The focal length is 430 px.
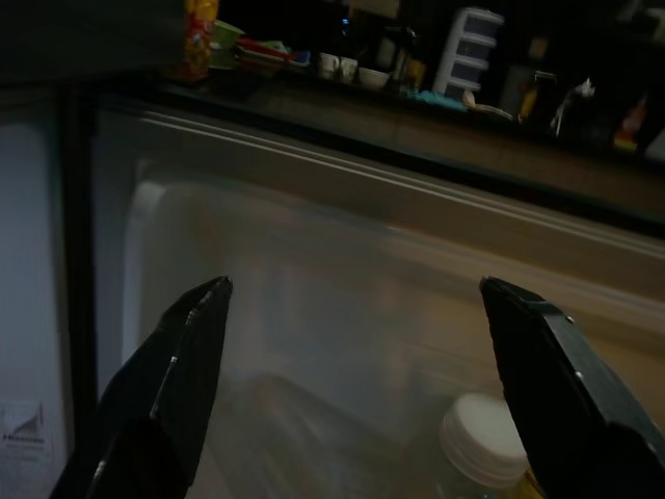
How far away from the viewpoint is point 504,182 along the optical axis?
0.780 feet

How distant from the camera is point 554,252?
0.233 meters

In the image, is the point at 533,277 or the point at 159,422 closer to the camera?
the point at 159,422

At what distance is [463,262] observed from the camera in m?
0.245

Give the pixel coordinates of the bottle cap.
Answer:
(483,443)

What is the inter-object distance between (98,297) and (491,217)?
0.257 metres

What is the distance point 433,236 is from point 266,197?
9.8cm

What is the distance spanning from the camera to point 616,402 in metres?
0.065

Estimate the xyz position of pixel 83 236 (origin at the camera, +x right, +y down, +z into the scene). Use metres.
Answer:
(-0.162, -0.008, 0.270)

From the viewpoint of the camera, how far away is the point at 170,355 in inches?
2.84

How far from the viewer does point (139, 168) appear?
0.796 feet

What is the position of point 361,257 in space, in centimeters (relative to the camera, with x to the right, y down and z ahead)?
(1.5, 0.5, 25.4)

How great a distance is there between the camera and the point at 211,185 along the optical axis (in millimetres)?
238

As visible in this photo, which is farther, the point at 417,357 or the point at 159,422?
the point at 417,357

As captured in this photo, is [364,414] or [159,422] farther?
[364,414]

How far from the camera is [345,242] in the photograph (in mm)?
251

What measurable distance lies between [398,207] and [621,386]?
0.572ft

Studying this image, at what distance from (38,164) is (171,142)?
0.289 ft
